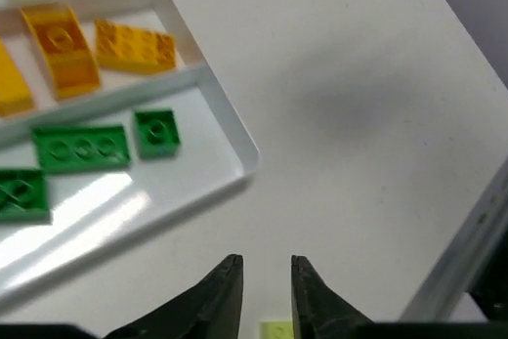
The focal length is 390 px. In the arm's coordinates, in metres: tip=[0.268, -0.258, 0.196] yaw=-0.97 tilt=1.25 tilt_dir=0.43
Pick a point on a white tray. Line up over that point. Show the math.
White tray: at (102, 209)
Spot straight below the gripper: (173, 305)
Error right in the picture ≈ -0.062 m
Error up in the picture ≈ 0.068 m
Picture right, in the arm's axes = (cos(yaw), sin(yaw)) = (cos(-0.97), sin(-0.97)) = (0.565, -0.825)
Picture up, in the arm's axes = (-sin(yaw), cos(yaw)) = (0.825, 0.565)
Move = error right × picture right + error up × picture up = -0.062 × (0.565, -0.825) + 0.068 × (0.825, 0.565) = (0.021, 0.090) m
Target = tip + move = (0.268, -0.258) + (0.021, 0.090) = (0.289, -0.168) m
Distance to move = √(0.021² + 0.090²) = 0.092 m
Lined up before the move (within 0.02 m)? 0.092 ≥ 0.02, so no
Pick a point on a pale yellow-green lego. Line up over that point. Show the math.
Pale yellow-green lego: at (277, 333)
Spot straight below the gripper: (173, 305)
Error right in the picture ≈ 0.084 m
Error up in the picture ≈ -0.020 m
Picture right, in the arm's axes = (cos(yaw), sin(yaw)) = (cos(-0.97), sin(-0.97)) = (0.565, -0.825)
Picture up, in the arm's axes = (-sin(yaw), cos(yaw)) = (0.825, 0.565)
Move = error right × picture right + error up × picture up = 0.084 × (0.565, -0.825) + (-0.020) × (0.825, 0.565) = (0.031, -0.081) m
Target = tip + move = (0.268, -0.258) + (0.031, -0.081) = (0.299, -0.339) m
Distance to move = √(0.031² + (-0.081)²) = 0.087 m
Lined up before the move (within 0.02 m)? 0.087 ≥ 0.02, so no
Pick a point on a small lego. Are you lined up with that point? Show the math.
Small lego: at (125, 48)
Spot straight below the gripper: (173, 305)
Error right in the picture ≈ -0.064 m
Error up in the picture ≈ 0.198 m
Picture right, in the arm's axes = (cos(yaw), sin(yaw)) = (cos(-0.97), sin(-0.97)) = (0.565, -0.825)
Picture up, in the arm's axes = (-sin(yaw), cos(yaw)) = (0.825, 0.565)
Move = error right × picture right + error up × picture up = -0.064 × (0.565, -0.825) + 0.198 × (0.825, 0.565) = (0.127, 0.165) m
Target = tip + move = (0.268, -0.258) + (0.127, 0.165) = (0.395, -0.093) m
Distance to move = √(0.127² + 0.165²) = 0.208 m
Lined up (within 0.02 m)? 0.208 ≥ 0.02, so no
